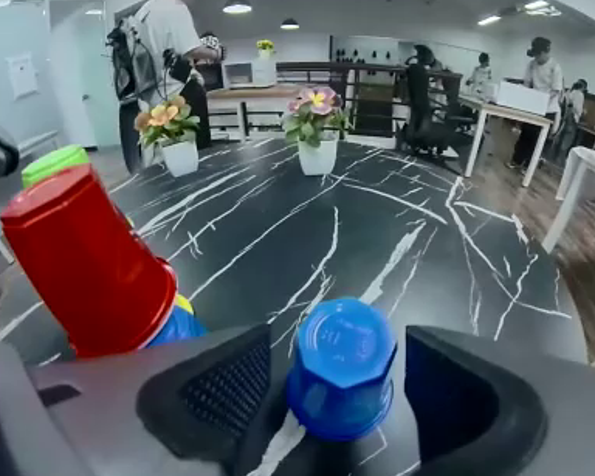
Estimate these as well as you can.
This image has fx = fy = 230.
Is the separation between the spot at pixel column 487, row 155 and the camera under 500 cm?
yes
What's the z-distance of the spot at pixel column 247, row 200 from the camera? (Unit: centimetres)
36.2 cm
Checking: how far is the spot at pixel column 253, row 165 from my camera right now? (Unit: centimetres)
47.5 cm
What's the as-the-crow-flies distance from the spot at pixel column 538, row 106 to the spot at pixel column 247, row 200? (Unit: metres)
2.787 m
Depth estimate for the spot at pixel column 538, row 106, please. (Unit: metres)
1.312 m
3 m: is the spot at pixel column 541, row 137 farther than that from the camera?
no
